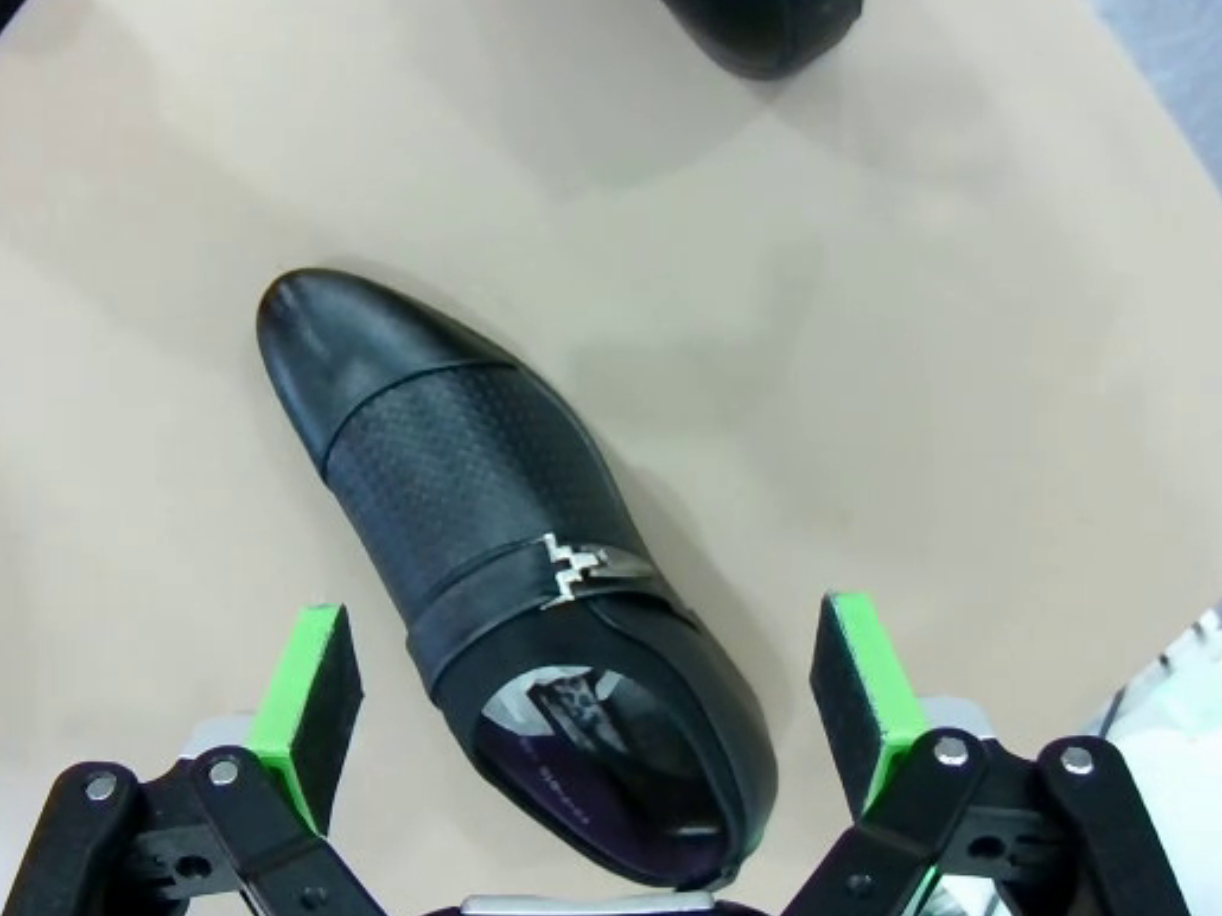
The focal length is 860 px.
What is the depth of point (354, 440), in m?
0.299
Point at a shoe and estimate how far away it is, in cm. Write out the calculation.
Pixel: (587, 694)
Edge pixels: (408, 639), (623, 504)
Span in pixels = sqrt((623 - 408)**2 + (639 - 504)**2) = 254 px
Real span ~ 8.9 cm
Depth = focal length * real span / span in pixels = 860 * 8.9 / 254 = 30.1 cm
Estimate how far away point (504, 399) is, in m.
0.303
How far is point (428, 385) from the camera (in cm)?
29.8
